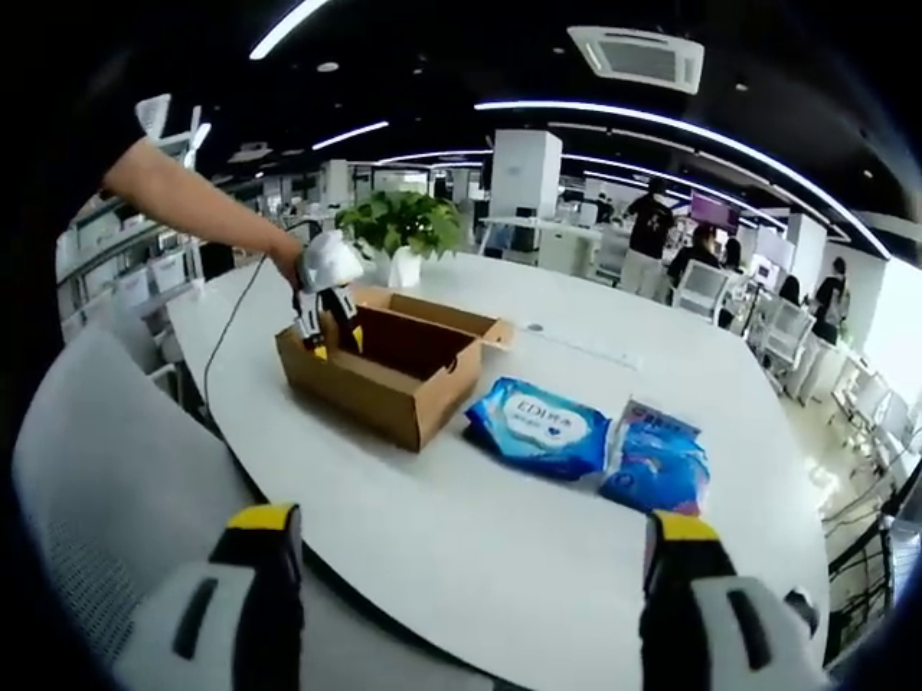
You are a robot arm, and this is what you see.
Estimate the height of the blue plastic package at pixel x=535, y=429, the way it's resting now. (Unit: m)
0.037 metres
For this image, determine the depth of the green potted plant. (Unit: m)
0.746 metres
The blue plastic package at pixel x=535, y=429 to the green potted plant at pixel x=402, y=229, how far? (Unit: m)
0.657 metres
